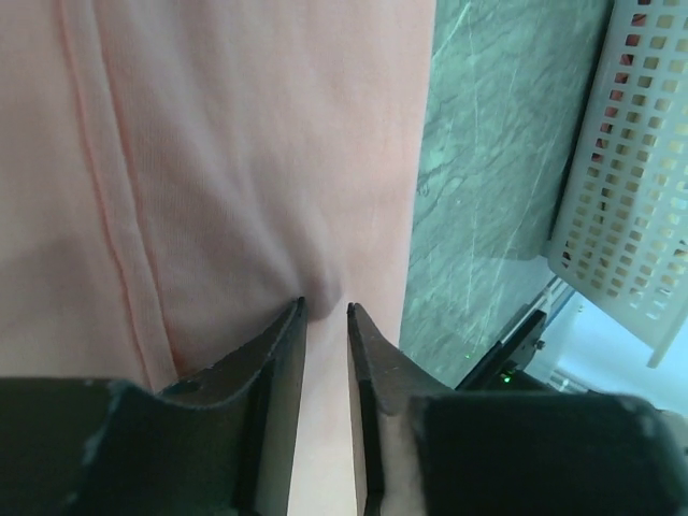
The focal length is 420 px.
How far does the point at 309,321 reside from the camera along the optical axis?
157 mm

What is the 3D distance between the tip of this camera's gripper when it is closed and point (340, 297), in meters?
0.017

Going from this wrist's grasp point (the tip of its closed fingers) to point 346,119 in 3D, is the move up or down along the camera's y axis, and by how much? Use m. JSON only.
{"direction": "up", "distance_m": 0.063}

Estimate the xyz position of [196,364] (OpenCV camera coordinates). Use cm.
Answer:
(-4.4, 3.1, 12.5)

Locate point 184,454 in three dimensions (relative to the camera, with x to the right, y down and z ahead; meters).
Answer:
(-0.017, 0.021, 0.045)

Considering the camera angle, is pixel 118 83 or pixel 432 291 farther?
pixel 432 291

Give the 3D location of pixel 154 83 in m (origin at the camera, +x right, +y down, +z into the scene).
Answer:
(-0.040, -0.038, 0.089)

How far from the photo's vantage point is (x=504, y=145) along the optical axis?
0.227 metres

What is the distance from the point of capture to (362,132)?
0.466 feet

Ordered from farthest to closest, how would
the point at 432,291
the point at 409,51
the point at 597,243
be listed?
the point at 597,243 > the point at 432,291 > the point at 409,51

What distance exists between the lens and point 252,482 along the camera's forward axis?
66mm

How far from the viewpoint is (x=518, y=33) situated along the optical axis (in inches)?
7.58

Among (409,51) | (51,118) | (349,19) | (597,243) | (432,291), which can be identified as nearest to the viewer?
(51,118)

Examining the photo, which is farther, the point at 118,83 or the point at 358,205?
the point at 358,205

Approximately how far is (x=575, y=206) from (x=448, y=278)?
0.147 m

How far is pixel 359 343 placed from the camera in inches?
4.07

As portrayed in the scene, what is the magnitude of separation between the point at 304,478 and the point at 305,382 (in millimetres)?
66

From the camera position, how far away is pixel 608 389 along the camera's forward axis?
2.057ft

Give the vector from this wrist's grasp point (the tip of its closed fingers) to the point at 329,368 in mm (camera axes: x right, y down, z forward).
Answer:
(0, 28, 31)

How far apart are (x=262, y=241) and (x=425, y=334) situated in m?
0.150

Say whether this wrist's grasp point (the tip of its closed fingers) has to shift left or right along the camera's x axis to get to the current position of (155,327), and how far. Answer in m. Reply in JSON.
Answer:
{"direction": "left", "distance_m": 0.044}

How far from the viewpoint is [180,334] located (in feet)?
0.385

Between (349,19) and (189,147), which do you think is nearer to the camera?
(189,147)

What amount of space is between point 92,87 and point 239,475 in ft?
0.253

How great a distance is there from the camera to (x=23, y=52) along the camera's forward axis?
7.3 centimetres

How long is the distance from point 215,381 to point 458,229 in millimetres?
175

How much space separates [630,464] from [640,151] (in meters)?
0.298
